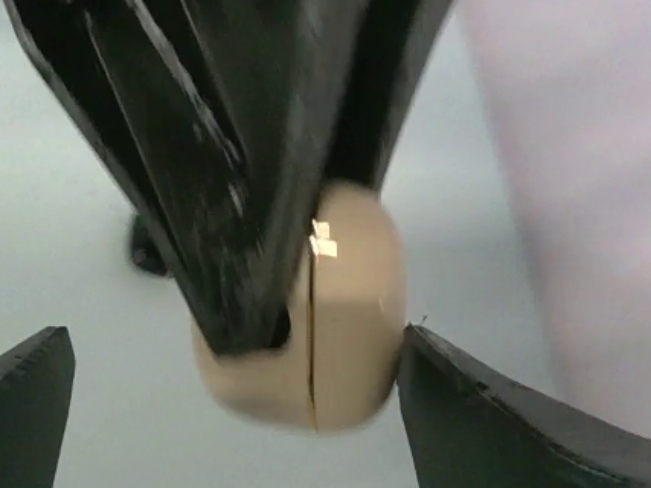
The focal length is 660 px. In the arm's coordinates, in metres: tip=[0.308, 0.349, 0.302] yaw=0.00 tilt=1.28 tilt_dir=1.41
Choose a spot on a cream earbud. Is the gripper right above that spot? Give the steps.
Cream earbud: pixel (314, 385)
Going straight down, the gripper lands at: (235, 340)
Gap right in the image ≈ 0.005 m
Gap up in the image ≈ -0.013 m
Image right, in the arm's axes = (cos(yaw), sin(yaw)) = (cos(0.00), sin(0.00)) = (1.000, 0.000)
Image up, in the arm's axes = (-sin(yaw), cos(yaw)) = (0.000, 1.000)
Move = gap right × image right + gap up × image up = 0.005 × (1.000, 0.000) + (-0.013) × (0.000, 1.000) = (0.005, -0.013) m
Target = tip + move = (0.308, 0.349) + (0.005, -0.013) = (0.313, 0.336) m
Length of the move = √(0.005² + (-0.013)²) = 0.014 m
Lined up (within 0.02 m)? 0.014 < 0.02, so yes
